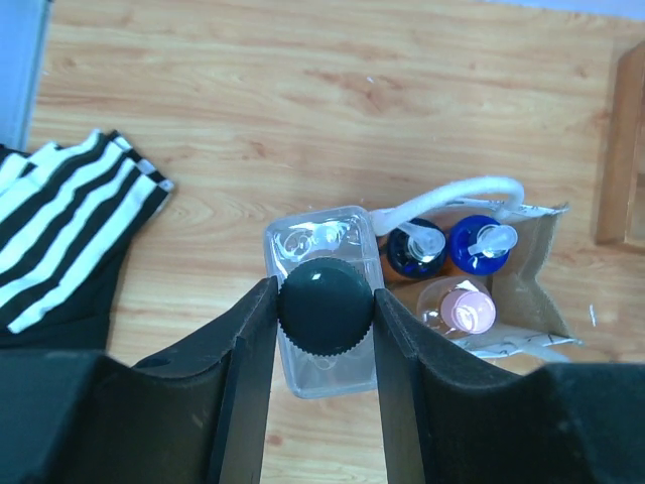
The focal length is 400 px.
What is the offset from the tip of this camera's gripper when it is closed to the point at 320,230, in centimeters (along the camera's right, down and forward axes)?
(-0.2, -2.4, 0.4)

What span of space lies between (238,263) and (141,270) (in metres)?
0.12

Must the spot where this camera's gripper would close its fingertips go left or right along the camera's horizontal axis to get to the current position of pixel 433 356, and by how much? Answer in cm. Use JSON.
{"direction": "right", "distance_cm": 2.3}

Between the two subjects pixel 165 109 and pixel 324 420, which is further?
pixel 165 109

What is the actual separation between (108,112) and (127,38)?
0.10m

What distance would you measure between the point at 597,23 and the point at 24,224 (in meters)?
0.77

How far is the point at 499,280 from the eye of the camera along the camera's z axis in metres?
0.41

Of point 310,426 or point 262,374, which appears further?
point 310,426

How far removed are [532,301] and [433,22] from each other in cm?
39.0

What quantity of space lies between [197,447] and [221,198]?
45.0 cm

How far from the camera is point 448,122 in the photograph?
1.668 feet

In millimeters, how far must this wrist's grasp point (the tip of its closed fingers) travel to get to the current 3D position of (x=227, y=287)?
350

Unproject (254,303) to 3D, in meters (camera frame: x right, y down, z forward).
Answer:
(-0.022, 0.017, 0.119)

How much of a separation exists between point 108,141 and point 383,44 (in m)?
0.37

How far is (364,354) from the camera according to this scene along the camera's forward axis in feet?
0.51

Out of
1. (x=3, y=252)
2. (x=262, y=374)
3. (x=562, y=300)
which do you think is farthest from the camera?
(x=562, y=300)

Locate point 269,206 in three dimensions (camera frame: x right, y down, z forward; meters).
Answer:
(-0.073, -0.049, 0.489)

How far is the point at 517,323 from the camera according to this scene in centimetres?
39.9

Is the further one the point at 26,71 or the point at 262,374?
the point at 26,71

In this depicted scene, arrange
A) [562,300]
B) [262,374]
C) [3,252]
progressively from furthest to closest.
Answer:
[562,300]
[3,252]
[262,374]

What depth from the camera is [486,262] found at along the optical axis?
349mm

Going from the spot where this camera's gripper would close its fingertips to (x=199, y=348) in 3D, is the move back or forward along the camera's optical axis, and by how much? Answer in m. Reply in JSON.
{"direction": "back", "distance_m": 0.065}

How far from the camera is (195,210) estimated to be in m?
0.48

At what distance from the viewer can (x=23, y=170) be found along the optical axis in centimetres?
44.6

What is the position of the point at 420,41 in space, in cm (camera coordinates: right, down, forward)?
(12.2, -27.1, 51.9)

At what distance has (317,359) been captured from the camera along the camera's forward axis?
15.6 centimetres

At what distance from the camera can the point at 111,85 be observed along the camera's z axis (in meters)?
0.50
